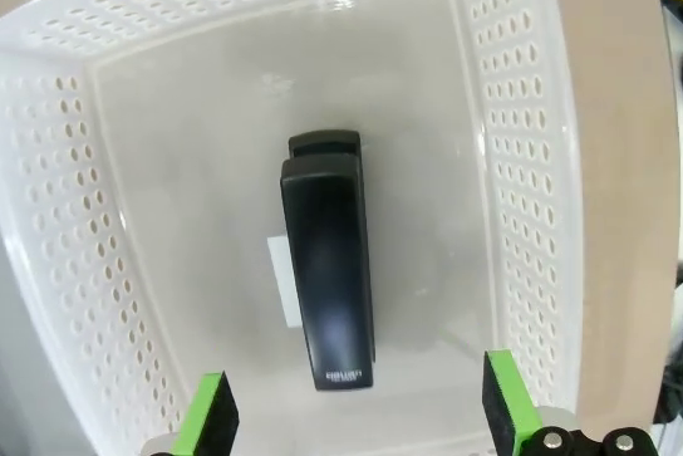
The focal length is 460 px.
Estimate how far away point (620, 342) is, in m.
0.238
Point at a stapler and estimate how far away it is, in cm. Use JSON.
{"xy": [328, 268], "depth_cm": 17.9}
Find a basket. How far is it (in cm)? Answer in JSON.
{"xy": [522, 187], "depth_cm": 17.7}
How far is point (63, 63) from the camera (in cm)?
17.9
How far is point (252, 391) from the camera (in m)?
0.252
